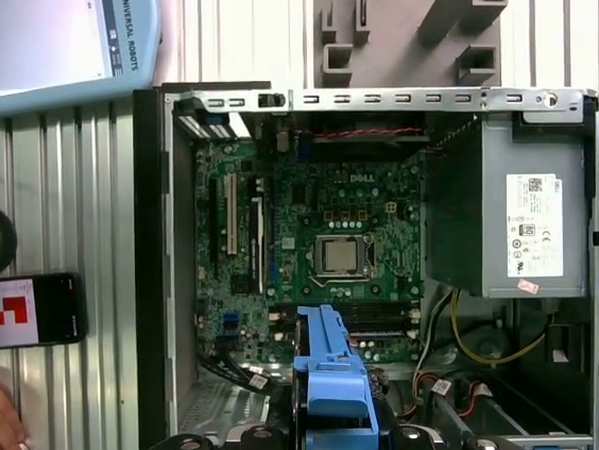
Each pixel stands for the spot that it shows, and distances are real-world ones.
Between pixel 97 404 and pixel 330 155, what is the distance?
38.5 centimetres

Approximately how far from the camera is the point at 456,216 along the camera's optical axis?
1.223 feet

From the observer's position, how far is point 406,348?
45.5cm

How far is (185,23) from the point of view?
18.77 inches

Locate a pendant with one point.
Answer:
[57, 37]

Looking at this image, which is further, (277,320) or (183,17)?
(183,17)

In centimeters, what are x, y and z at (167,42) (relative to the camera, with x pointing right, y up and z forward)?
(-14.8, 20.4, 47.6)

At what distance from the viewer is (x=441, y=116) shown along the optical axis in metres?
0.322

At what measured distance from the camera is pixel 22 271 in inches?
18.68

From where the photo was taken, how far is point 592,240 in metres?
0.308

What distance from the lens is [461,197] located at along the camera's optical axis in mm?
358

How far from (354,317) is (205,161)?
0.233m

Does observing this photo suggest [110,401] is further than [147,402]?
Yes

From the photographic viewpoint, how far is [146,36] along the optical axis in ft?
1.436

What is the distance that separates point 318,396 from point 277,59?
1.385 feet

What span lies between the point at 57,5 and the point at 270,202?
0.311 m

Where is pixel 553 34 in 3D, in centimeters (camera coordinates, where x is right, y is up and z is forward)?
(28.8, 21.5, 47.7)

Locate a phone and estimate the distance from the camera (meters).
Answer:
(17,310), 0.462 meters
